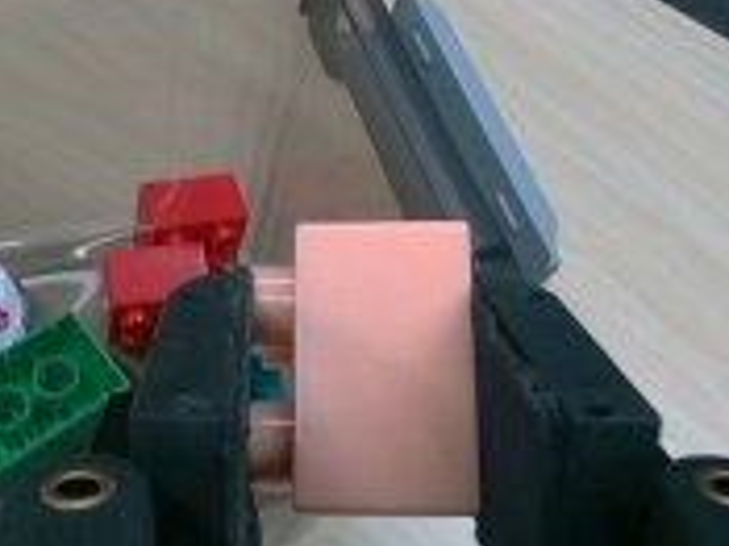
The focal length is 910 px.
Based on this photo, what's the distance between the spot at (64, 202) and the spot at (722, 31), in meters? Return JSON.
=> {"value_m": 1.379}
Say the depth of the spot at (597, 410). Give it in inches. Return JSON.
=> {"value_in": 3.0}
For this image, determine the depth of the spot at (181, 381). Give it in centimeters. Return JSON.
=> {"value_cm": 7.7}
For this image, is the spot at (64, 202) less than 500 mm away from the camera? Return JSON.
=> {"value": true}
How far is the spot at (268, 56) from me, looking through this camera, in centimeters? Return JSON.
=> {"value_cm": 25.6}
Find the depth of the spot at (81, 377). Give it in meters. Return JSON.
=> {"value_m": 0.262}
